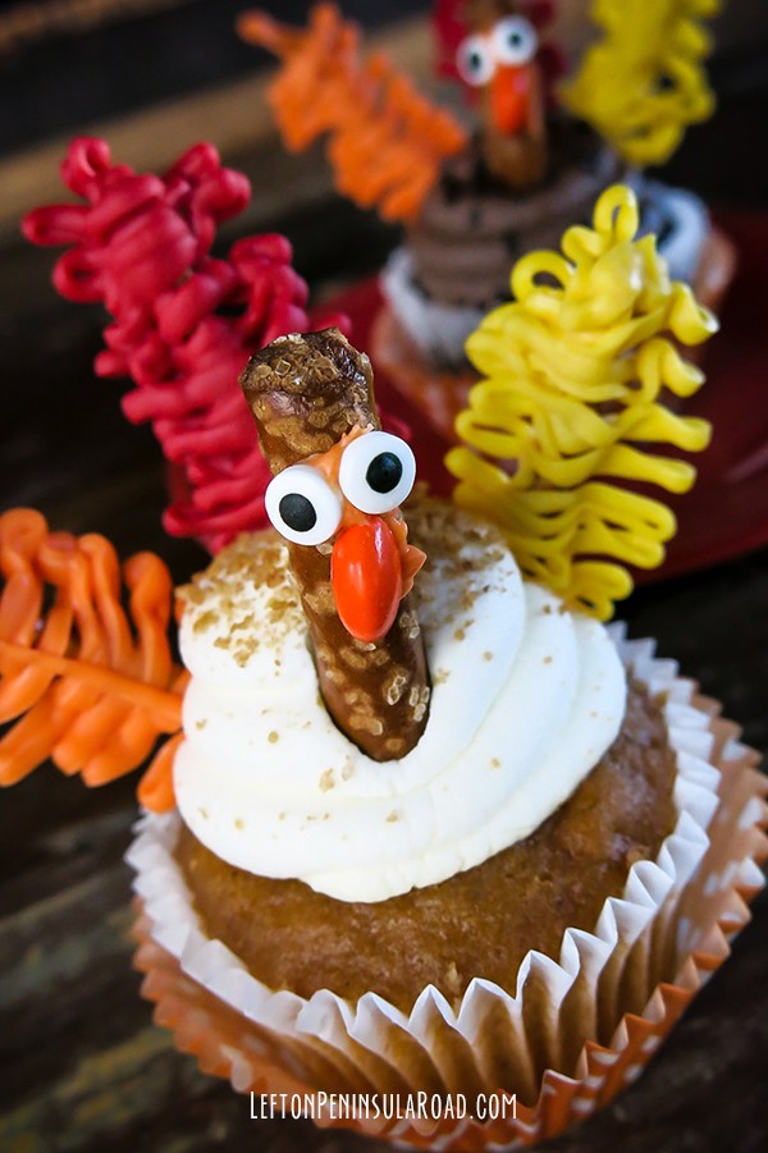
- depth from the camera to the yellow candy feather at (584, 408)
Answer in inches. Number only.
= 7.8
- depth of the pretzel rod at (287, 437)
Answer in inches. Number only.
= 6.7
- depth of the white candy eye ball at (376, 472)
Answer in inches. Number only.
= 6.6
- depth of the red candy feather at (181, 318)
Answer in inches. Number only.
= 7.9
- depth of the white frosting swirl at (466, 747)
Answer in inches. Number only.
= 7.7
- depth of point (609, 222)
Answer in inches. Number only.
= 7.6
